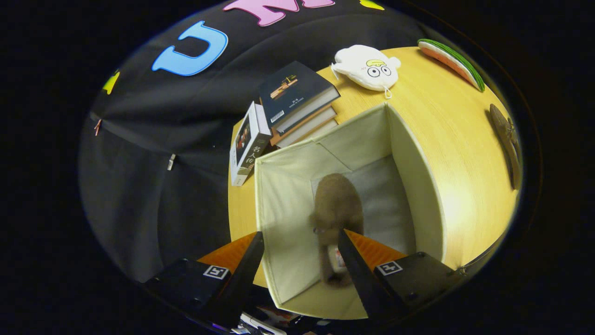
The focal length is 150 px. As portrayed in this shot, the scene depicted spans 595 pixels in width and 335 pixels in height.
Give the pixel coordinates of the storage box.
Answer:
(418, 177)

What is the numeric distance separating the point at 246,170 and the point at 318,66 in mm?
571

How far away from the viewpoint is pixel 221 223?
75.1cm

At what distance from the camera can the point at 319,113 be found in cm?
28.8

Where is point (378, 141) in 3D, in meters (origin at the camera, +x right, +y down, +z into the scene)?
(0.110, -0.052, 0.196)

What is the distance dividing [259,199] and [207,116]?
0.706 meters

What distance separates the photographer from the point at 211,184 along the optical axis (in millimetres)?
810

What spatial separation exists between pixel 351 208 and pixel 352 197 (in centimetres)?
2.2

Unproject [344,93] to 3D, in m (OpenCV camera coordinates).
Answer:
(0.123, -0.264, 0.369)

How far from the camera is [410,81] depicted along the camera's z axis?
10.15 inches

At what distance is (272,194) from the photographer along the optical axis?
0.196 meters

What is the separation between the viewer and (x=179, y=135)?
24.52 inches

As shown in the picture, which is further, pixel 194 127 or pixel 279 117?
pixel 194 127

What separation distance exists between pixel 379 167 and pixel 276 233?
0.220 metres

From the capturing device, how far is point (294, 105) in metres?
0.271

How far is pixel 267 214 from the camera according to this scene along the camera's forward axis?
0.174 m

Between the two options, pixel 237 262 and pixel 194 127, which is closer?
pixel 237 262

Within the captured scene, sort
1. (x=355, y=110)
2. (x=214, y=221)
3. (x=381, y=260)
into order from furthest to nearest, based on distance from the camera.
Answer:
1. (x=214, y=221)
2. (x=355, y=110)
3. (x=381, y=260)
